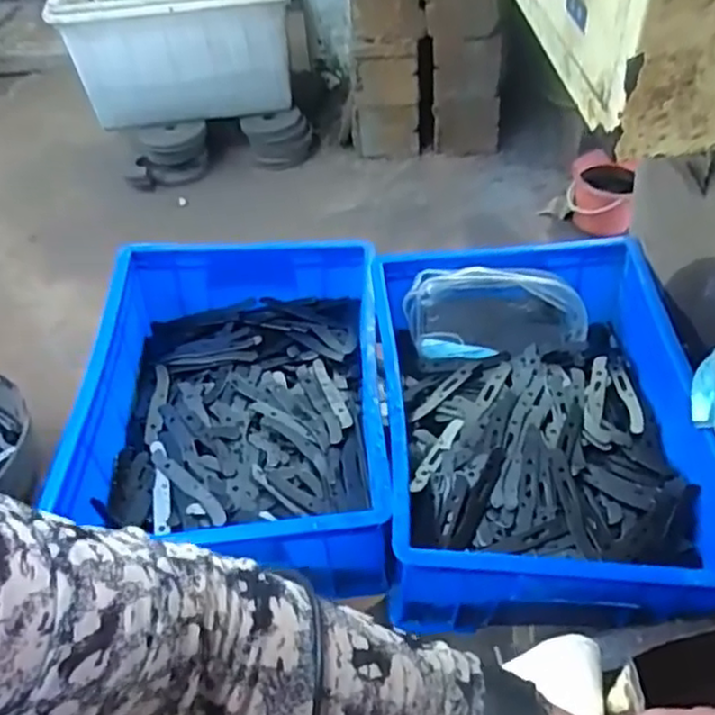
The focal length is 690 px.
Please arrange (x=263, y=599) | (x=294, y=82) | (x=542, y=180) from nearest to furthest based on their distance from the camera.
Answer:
(x=263, y=599) → (x=542, y=180) → (x=294, y=82)

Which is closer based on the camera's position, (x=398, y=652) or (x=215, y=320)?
(x=398, y=652)

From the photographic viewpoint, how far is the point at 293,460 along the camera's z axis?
0.704 meters

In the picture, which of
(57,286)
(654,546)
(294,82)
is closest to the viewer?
(654,546)

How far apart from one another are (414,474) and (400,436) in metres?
0.078

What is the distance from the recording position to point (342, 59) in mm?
2547

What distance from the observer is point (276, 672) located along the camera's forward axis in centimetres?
28.0

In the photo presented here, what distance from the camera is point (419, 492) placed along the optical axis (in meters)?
0.661

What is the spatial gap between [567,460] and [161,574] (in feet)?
1.609

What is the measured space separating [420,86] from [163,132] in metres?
0.805

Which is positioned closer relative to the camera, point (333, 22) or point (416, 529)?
point (416, 529)

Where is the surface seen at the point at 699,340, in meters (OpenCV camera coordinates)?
(0.357, -0.017, 0.715)

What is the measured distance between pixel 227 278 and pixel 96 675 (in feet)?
2.185

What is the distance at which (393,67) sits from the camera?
2.123m

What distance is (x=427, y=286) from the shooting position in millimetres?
793

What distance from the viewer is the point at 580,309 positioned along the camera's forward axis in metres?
0.799

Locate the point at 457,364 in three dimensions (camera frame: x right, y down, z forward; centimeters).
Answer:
(11.6, 0.8, 79.2)

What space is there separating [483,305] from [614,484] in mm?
257

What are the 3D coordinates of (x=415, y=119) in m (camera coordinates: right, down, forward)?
(0.186, -0.759, 2.230)

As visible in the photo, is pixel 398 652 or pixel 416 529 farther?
pixel 416 529

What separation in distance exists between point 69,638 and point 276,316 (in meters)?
0.662

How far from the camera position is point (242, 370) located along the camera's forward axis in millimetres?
795

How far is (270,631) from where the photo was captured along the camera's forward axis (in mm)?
284
